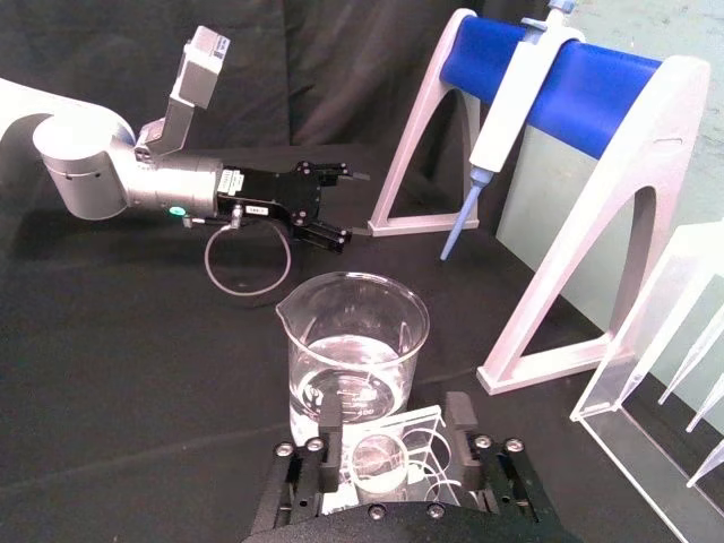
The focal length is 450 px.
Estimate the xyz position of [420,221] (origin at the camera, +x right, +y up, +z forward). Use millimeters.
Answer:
(83, 72, 628)

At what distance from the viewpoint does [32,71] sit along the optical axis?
66.7 cm

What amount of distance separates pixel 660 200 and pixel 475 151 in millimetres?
147

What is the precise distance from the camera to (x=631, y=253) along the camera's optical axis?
371 millimetres

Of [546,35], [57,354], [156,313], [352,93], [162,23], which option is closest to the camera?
[546,35]

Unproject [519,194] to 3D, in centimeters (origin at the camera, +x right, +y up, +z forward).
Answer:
(34.3, 16.9, 96.1)

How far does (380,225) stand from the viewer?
602mm

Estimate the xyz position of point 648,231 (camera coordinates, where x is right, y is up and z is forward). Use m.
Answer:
(0.223, 0.032, 0.342)

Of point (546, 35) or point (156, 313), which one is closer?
point (546, 35)

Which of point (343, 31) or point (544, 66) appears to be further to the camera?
point (343, 31)

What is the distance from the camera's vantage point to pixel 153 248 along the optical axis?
0.53 meters

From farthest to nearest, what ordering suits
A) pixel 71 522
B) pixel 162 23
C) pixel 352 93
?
1. pixel 352 93
2. pixel 162 23
3. pixel 71 522

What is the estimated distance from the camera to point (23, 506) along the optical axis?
0.29 m

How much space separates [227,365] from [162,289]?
0.14m

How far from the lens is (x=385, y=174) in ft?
2.55

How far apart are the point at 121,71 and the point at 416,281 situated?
0.58m

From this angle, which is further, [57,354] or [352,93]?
[352,93]

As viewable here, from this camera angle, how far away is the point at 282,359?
0.41 meters

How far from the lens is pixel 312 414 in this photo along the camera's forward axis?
0.29 meters

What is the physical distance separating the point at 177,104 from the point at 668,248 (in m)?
0.36

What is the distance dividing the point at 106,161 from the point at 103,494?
26.7 centimetres

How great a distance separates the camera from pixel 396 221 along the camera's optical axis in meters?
0.62

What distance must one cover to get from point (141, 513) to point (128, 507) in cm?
1.0
